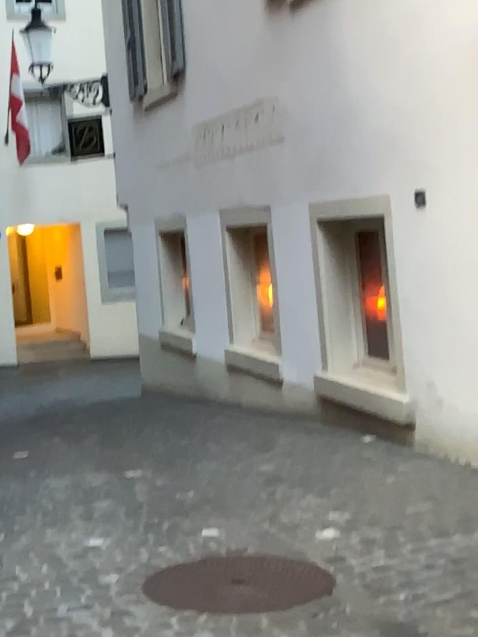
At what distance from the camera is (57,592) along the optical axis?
3817mm

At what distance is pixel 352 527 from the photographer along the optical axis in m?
4.55

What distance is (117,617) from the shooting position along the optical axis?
3549mm

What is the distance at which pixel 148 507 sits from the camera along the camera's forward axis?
5078 millimetres
